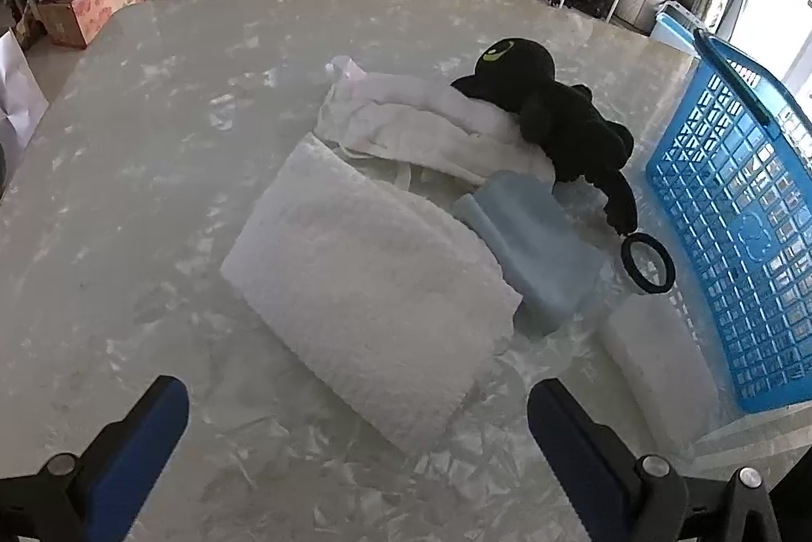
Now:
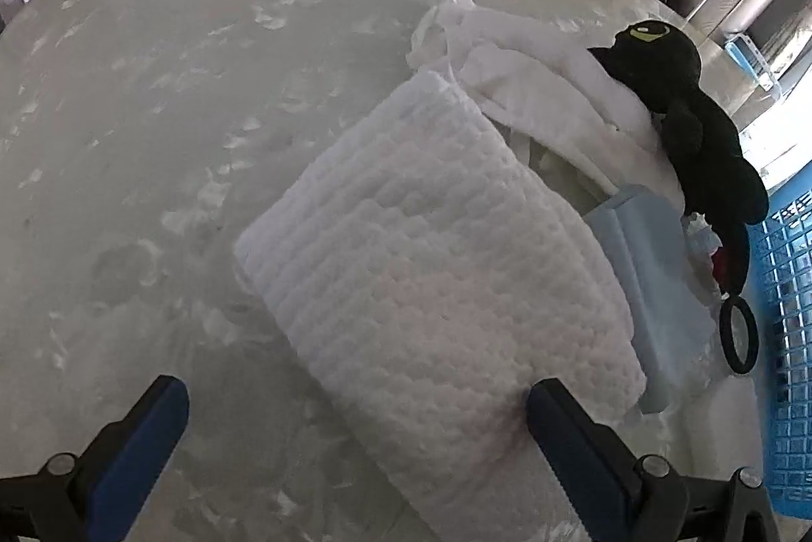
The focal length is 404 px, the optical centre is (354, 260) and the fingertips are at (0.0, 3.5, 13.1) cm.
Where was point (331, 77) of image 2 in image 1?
[268, 156]
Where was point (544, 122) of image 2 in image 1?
[417, 148]
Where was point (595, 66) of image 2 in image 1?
[455, 94]
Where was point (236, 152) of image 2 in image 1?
[215, 217]
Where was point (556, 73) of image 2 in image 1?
[423, 110]
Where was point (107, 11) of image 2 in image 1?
[104, 133]
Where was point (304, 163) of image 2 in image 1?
[250, 213]
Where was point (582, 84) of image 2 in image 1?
[445, 112]
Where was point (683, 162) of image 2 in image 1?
[545, 143]
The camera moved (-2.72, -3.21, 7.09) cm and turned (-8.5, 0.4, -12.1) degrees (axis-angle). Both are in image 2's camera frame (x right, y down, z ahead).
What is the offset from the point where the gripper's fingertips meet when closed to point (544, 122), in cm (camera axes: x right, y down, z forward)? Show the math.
In image 1: (417, 148)
Lens distortion: too large to triangulate
Depth by eye ~ 14.8 cm
Right of the camera ~ 8.0 cm
Down from the camera ~ -5.7 cm
From the fingertips = (right, down, depth) - fingertips = (8.0, -5.7, 14.8) - (0.0, 3.5, 13.1) = (8.0, -9.2, 1.7) cm
Between the fingers? no
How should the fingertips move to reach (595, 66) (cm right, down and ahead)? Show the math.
In image 1: (455, 94)
Lens distortion: too large to triangulate
Depth by eye ~ 15.3 cm
Right of the camera ~ 11.7 cm
Down from the camera ~ -9.4 cm
From the fingertips = (right, down, depth) - fingertips = (11.7, -9.4, 15.3) - (0.0, 3.5, 13.1) = (11.7, -12.9, 2.2) cm
Between the fingers? no
